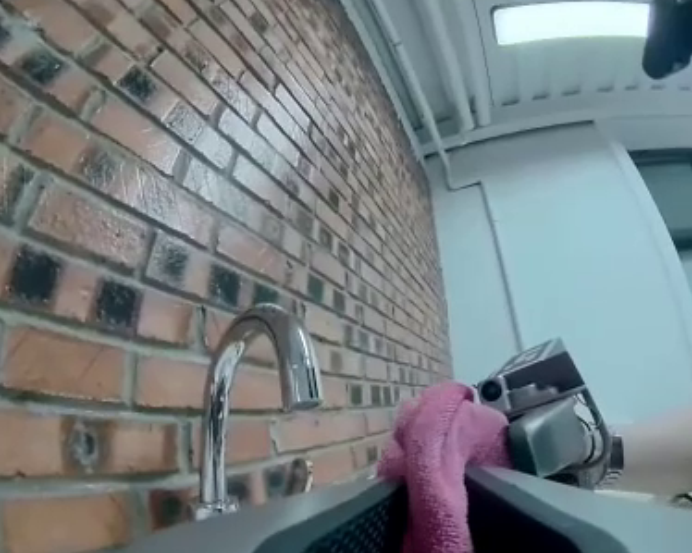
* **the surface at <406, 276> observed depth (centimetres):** 100.0
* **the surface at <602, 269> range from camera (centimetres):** 110.6
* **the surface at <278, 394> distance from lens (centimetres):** 37.9
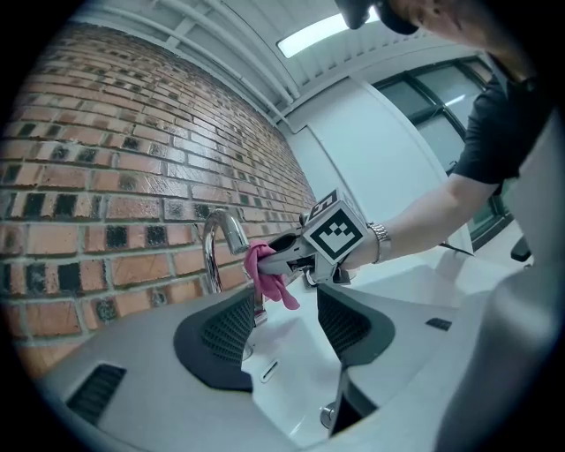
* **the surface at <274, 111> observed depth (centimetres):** 139.4
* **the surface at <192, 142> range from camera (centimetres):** 36.5
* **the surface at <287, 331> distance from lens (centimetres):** 27.1
